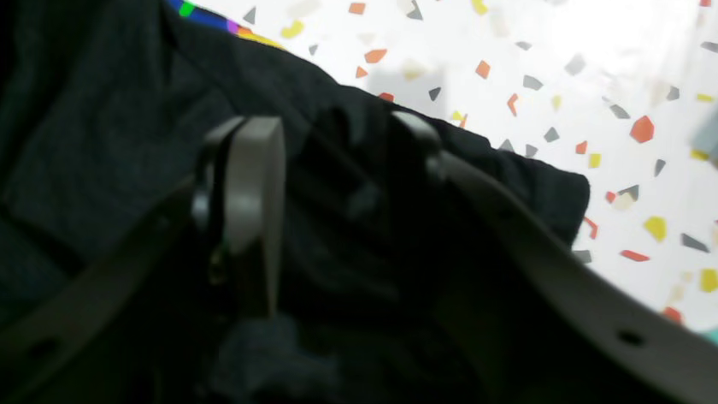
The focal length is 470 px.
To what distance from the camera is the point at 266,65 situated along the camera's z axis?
227mm

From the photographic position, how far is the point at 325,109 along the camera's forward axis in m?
0.231

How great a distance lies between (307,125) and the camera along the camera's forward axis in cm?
23.0

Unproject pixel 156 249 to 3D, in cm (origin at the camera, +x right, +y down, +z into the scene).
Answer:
(-3.2, 0.7, 7.4)

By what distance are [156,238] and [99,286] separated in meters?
0.013

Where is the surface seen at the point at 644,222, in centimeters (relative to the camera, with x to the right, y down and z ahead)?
(15.1, 1.0, 26.0)

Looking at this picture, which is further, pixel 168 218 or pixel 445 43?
pixel 445 43

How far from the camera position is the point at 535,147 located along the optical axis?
9.88 inches

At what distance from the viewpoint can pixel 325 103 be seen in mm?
231

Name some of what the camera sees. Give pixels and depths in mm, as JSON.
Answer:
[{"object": "T-shirt", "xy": [108, 110], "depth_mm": 192}, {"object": "speckled table", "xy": [551, 8], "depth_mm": 251}]

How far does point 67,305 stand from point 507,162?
219mm

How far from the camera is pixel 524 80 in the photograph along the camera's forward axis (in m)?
0.250

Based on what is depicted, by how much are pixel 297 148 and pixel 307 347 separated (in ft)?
0.312

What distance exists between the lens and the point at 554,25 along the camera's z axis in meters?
0.252

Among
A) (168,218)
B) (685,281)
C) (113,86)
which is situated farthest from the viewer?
(685,281)

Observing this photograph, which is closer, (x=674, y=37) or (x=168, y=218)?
(x=168, y=218)

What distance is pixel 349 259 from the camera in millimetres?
234

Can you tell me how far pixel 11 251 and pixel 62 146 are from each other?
0.048 metres
